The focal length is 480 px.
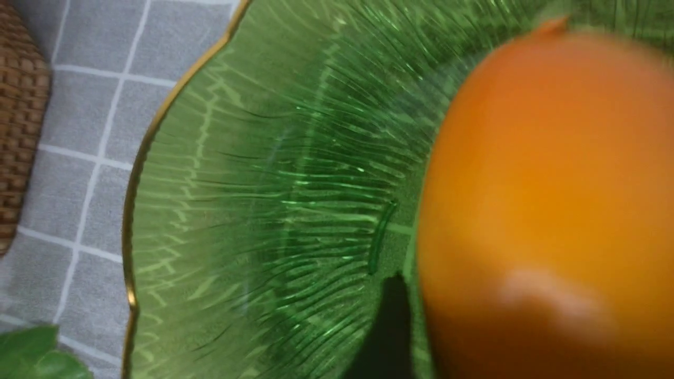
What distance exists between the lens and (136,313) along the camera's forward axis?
0.529 feet

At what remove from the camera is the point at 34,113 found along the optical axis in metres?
0.233

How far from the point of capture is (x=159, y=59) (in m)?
0.218

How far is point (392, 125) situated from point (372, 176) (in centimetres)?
2.0

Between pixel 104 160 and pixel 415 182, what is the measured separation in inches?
5.67

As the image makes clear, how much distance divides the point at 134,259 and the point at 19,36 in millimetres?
157

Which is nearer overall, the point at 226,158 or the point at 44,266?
the point at 226,158

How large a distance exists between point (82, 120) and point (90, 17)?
5.3cm

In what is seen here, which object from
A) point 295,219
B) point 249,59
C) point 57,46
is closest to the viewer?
point 249,59

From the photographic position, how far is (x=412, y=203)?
0.169 m

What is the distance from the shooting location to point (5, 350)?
21.2cm

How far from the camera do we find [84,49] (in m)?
0.235

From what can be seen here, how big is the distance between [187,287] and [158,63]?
10.7 cm

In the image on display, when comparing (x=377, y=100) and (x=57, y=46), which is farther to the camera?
(x=57, y=46)

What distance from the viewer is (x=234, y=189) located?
181 mm

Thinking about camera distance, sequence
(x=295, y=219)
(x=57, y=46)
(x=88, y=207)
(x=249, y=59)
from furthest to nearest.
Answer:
(x=57, y=46) > (x=88, y=207) > (x=295, y=219) > (x=249, y=59)

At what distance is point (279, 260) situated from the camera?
181 millimetres

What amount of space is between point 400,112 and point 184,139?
0.077 meters

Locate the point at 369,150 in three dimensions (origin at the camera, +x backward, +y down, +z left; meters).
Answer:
(-0.177, -0.018, -0.008)

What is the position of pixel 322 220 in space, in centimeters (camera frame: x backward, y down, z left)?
(-17.9, 0.8, 0.9)

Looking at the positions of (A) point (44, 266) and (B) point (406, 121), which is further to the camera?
(A) point (44, 266)

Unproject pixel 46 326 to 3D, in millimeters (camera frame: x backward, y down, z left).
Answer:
(-214, 57, 134)

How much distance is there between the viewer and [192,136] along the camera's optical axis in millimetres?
167
